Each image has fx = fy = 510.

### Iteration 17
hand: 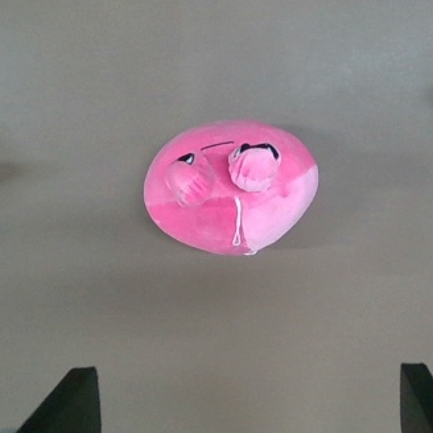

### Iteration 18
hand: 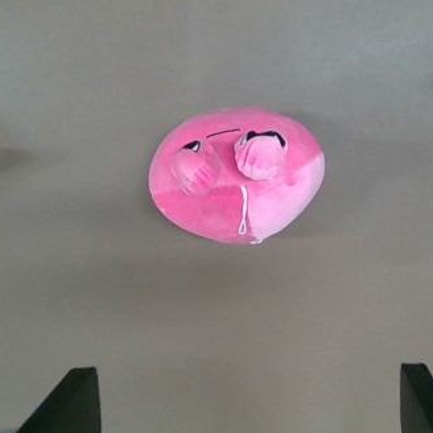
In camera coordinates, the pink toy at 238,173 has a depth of 0.484 metres.
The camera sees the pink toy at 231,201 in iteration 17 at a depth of 0.496 metres.
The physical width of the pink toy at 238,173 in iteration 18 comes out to 0.173 metres.
